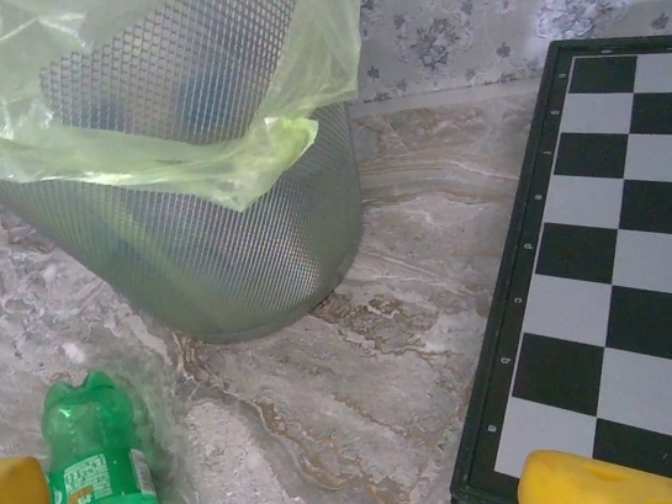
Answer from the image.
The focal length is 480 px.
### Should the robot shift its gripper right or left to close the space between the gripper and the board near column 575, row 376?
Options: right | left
right

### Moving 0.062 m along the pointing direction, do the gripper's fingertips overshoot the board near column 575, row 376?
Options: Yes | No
No

